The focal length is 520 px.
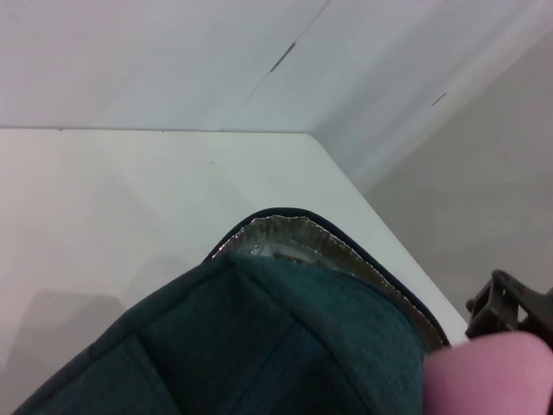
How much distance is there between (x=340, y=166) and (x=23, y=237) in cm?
86.7

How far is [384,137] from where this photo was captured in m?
1.18

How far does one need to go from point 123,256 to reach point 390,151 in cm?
100.8

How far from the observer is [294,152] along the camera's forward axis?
81.7 cm

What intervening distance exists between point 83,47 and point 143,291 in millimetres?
193

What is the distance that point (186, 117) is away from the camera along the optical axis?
59.0 centimetres

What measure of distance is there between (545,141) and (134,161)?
1188 millimetres

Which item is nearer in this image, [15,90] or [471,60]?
[15,90]

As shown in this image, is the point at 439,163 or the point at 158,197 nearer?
the point at 158,197

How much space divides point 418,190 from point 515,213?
0.26 meters

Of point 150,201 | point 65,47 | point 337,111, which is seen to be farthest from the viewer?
point 337,111

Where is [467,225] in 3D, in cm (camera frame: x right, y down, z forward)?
(54.3, 4.2, 146.9)

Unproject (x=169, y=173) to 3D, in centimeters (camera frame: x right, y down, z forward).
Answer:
(-10.6, -3.9, 55.3)

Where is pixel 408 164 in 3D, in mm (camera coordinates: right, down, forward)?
(389, -129, 1496)

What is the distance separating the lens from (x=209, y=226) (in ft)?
1.77

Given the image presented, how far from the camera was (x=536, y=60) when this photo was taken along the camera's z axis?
4.365ft

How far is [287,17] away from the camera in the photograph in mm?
525

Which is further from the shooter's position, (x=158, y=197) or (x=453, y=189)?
(x=453, y=189)

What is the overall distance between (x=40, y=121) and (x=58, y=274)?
149 mm

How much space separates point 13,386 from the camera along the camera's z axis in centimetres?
30.7

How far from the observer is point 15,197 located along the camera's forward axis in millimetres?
397

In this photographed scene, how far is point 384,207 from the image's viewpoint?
1.54m

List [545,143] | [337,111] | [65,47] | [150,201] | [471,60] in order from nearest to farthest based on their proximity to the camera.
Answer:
[65,47]
[150,201]
[337,111]
[471,60]
[545,143]
